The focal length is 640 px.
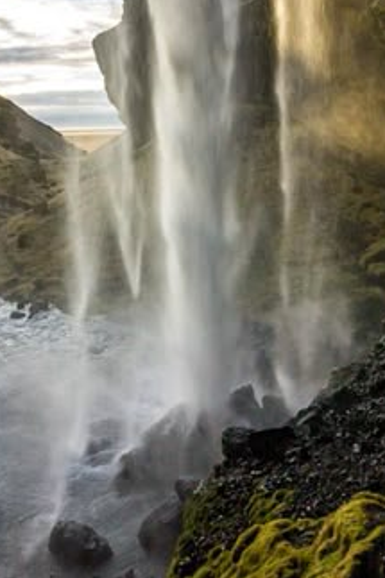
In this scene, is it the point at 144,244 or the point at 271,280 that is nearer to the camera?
the point at 271,280

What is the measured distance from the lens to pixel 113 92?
67993mm

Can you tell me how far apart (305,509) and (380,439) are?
3085 millimetres

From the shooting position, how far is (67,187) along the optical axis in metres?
56.7

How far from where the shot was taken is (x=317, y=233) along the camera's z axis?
39.5 meters

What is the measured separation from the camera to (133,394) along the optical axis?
2990 centimetres

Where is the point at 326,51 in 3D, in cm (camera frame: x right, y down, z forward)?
(908, -1600, 4150)

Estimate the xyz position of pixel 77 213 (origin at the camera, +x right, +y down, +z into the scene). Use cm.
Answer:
(-937, -621, 5153)

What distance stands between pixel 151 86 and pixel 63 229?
1487cm

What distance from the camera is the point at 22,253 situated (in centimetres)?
5224

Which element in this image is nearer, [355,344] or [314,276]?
[355,344]

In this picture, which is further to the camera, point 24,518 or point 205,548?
point 24,518

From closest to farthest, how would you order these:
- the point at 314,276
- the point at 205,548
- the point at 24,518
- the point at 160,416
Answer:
the point at 205,548 < the point at 24,518 < the point at 160,416 < the point at 314,276

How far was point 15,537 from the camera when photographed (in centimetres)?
2012

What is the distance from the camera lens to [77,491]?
22.3m

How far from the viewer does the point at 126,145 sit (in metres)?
57.5

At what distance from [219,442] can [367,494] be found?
1102cm

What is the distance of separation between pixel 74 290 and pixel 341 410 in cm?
2928

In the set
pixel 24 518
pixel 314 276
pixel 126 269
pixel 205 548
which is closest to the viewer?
pixel 205 548

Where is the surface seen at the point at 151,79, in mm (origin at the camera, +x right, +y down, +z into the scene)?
(-3559, -18268, 53448)

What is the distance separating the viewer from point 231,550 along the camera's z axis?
1395 centimetres

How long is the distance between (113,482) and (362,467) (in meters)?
9.91

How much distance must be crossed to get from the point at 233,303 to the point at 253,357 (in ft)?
18.8
